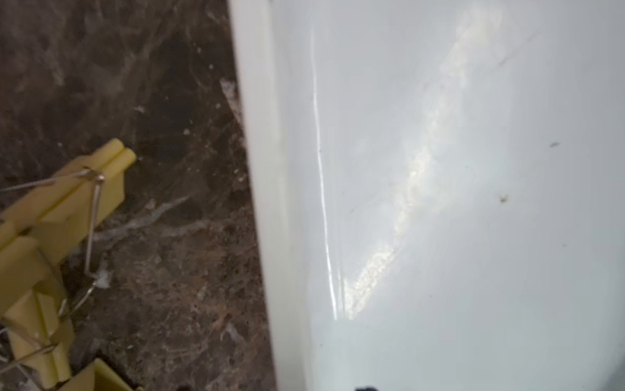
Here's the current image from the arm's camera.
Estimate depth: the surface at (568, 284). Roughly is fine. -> It's about 15 cm away.
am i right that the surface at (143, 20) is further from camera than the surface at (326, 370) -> nope
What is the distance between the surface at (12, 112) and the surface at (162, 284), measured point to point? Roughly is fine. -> The distance is about 8 cm.
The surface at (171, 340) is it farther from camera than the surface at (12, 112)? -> yep
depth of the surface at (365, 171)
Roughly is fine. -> Roughly 13 cm.
